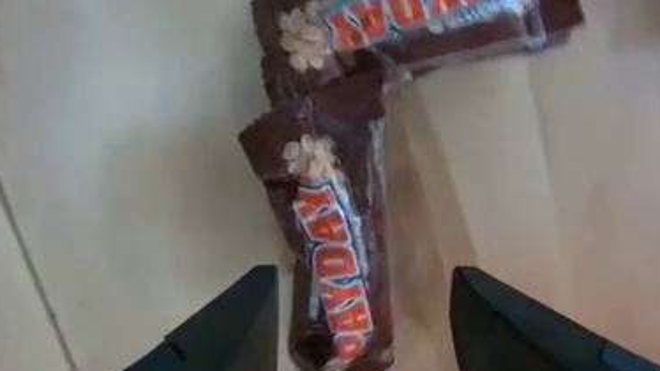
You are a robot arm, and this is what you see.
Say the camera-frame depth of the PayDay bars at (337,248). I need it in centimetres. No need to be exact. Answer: About 16 centimetres.
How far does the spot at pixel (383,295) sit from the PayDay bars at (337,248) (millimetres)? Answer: About 23 millimetres.
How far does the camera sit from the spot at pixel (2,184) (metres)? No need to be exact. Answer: About 0.18 metres.
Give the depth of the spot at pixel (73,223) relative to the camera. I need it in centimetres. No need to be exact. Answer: About 18 centimetres.
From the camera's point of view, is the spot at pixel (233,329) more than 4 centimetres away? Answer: Yes.
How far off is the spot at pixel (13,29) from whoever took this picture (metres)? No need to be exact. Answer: About 0.17 metres.
